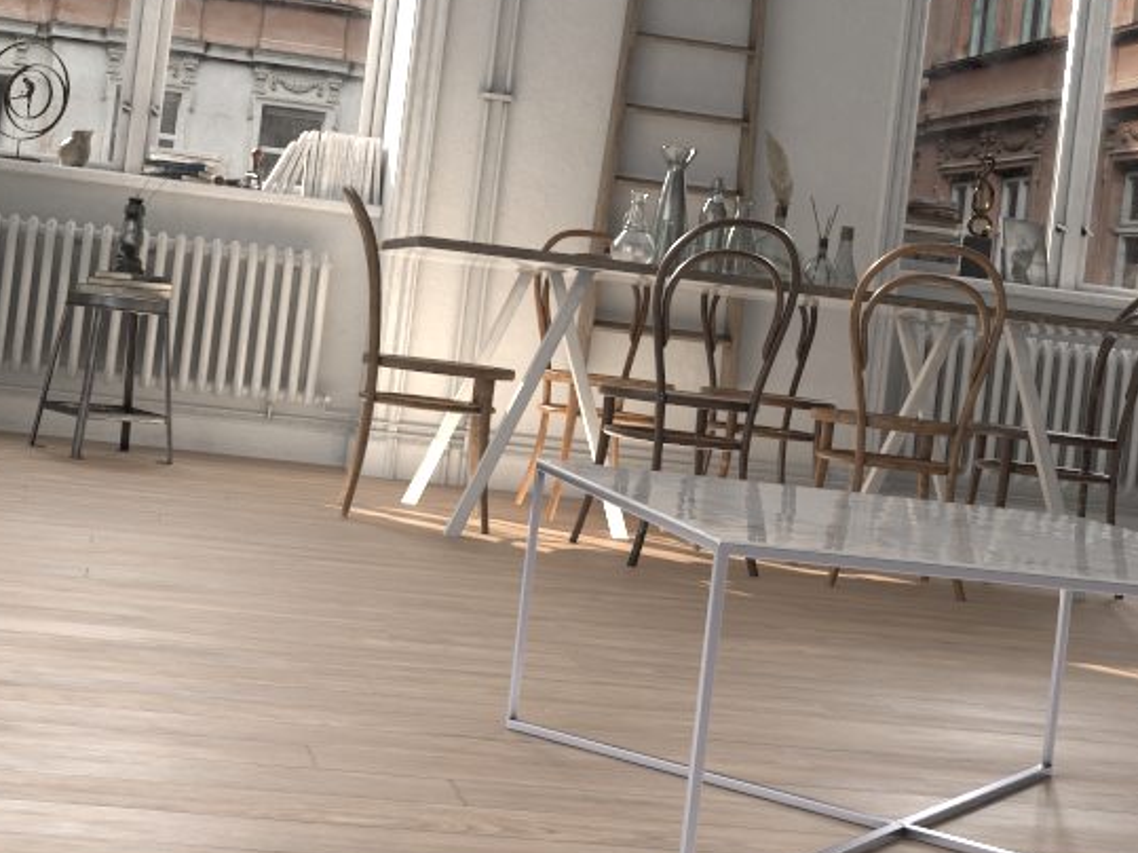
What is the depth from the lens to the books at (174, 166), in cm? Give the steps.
Opposite edges: (142, 167), (214, 169)
Real size across the view ≈ 26.1 cm
Apparent size = √((214 − 142)² + (169 − 167)²) = 72 px
Focal length ≈ 1870 px
Distance = focal length × real size / apparent size = 1870 × 26.1 / 72 = 677.9 cm
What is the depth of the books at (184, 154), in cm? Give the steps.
Opposite edges: (146, 154), (221, 155)
Real size across the view ≈ 26.7 cm
Apparent size = √((221 − 146)² + (155 − 154)²) = 75 px
Distance = focal length × real size / apparent size = 1870 × 26.7 / 75 = 665.7 cm
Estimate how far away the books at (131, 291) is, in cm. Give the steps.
Opposite edges: (80, 284), (172, 293)
Real size across the view ≈ 30.2 cm
Apparent size = √((172 − 80)² + (293 − 284)²) = 92 px
Distance = focal length × real size / apparent size = 1870 × 30.2 / 92 = 613.8 cm
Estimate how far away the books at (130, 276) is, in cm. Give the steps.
Opposite edges: (91, 278), (167, 280)
Real size across the view ≈ 25.0 cm
Apparent size = √((167 − 91)² + (280 − 278)²) = 76 px
Distance = focal length × real size / apparent size = 1870 × 25.0 / 76 = 615.1 cm
